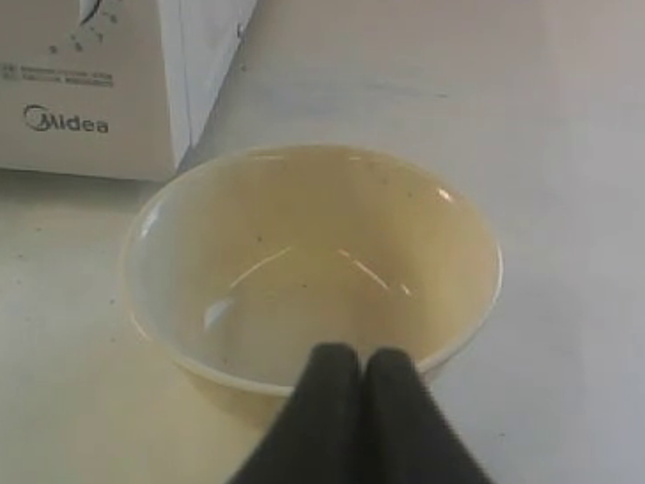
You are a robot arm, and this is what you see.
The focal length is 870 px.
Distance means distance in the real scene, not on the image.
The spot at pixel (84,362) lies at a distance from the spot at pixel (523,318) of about 169 millimeters.
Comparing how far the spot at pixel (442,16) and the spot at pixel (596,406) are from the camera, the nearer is the spot at pixel (596,406).
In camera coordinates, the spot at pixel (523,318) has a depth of 345 millimeters.
